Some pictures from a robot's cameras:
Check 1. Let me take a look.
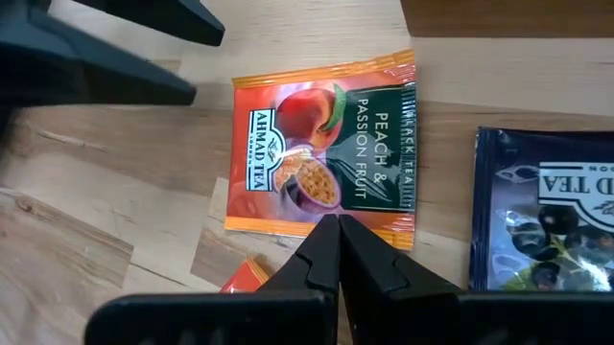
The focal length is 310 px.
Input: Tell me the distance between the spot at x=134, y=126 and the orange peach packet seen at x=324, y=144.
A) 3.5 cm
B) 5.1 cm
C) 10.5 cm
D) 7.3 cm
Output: C)
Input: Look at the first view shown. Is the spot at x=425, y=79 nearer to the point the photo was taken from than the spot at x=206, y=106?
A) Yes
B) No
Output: A)
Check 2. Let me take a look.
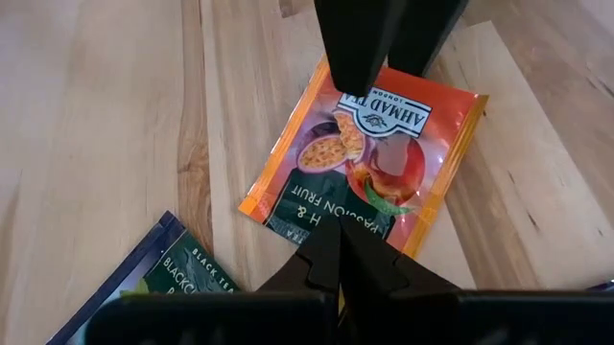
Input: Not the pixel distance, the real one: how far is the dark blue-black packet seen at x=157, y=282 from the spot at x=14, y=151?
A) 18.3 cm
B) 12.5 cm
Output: B)
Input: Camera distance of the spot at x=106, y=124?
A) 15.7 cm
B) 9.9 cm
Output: A)
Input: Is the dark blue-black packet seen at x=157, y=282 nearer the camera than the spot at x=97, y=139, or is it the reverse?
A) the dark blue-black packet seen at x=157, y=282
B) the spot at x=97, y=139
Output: A)
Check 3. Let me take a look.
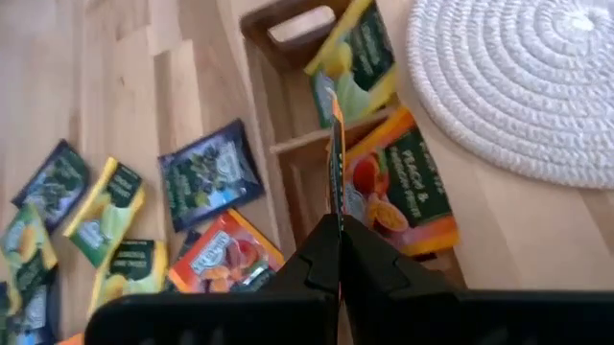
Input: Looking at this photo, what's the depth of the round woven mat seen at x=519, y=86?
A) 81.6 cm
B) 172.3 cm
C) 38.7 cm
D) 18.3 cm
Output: D)
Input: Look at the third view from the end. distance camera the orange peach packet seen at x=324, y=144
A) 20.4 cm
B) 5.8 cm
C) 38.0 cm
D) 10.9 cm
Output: D)
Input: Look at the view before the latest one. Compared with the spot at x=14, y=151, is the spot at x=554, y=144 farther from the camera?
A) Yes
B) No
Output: B)
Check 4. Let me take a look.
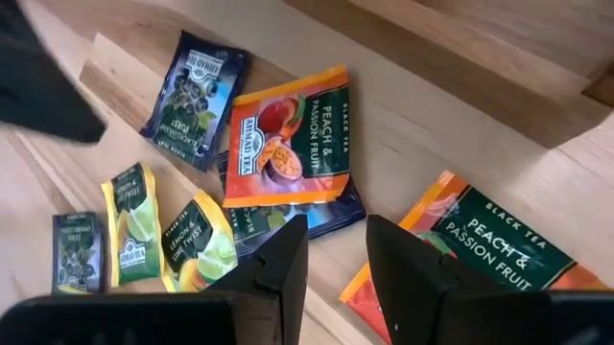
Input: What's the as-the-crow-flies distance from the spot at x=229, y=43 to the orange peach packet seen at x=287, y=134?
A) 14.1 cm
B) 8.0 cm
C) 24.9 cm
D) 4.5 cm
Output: B)
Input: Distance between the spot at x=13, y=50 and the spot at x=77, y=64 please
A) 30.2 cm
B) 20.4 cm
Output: B)
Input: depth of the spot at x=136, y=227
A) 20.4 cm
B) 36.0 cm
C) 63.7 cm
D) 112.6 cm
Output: A)
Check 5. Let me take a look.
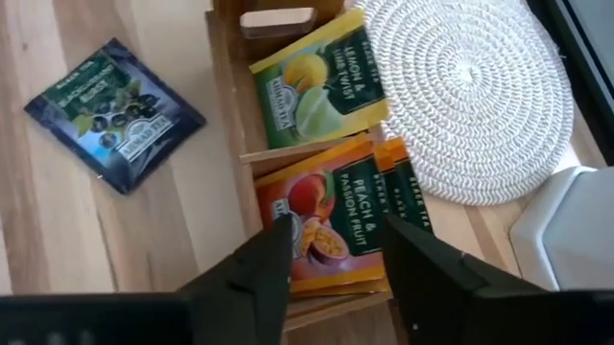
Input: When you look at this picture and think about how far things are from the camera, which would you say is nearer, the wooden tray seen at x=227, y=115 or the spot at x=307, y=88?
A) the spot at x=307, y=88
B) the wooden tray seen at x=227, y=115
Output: B)
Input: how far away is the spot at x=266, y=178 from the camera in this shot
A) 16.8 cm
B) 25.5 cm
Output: A)
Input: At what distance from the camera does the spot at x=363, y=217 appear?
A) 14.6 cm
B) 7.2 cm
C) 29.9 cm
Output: A)
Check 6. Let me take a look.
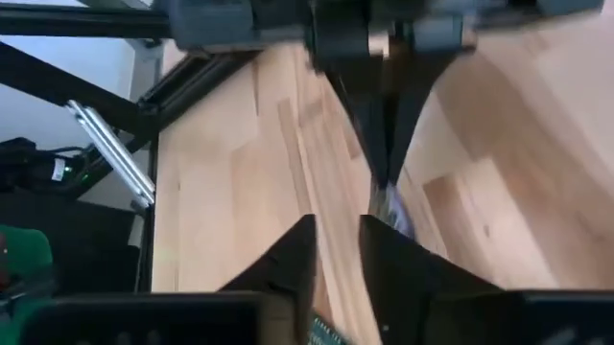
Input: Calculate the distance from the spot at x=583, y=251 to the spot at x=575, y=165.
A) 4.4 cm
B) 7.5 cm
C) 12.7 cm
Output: A)
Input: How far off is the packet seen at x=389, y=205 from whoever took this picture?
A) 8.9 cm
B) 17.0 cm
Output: B)
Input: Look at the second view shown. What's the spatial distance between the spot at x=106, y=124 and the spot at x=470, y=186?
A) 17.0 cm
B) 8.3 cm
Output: A)
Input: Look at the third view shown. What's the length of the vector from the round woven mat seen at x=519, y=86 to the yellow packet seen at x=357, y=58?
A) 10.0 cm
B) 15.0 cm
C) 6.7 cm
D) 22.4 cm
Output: A)
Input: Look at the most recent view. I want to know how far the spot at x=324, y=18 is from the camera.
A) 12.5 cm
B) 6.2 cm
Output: A)
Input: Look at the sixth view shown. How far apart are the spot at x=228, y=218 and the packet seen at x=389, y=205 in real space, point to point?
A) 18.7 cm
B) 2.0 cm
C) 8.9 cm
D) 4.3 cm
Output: A)
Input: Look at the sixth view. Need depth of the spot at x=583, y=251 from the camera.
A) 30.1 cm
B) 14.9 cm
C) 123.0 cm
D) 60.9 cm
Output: B)
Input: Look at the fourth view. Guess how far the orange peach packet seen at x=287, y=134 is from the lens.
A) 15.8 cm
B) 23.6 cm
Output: A)
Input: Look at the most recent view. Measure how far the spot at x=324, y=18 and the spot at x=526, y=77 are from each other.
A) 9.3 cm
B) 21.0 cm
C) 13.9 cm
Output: C)
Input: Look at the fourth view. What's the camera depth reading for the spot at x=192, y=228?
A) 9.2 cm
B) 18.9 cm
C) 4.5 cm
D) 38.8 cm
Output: B)
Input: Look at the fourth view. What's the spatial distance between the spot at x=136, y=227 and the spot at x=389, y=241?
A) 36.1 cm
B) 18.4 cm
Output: B)
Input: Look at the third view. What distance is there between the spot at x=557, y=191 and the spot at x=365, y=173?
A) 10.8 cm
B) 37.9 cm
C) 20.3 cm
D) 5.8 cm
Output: A)
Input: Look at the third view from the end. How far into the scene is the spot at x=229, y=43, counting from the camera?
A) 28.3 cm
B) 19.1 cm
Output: B)
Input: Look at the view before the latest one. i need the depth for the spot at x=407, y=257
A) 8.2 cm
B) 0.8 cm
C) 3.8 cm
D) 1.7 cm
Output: A)
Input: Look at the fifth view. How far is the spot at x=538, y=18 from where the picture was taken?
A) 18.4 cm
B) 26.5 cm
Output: B)
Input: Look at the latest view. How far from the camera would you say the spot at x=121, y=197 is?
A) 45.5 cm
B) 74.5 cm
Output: A)
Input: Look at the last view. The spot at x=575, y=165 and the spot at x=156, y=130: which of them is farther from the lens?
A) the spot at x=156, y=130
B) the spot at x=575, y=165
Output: A)
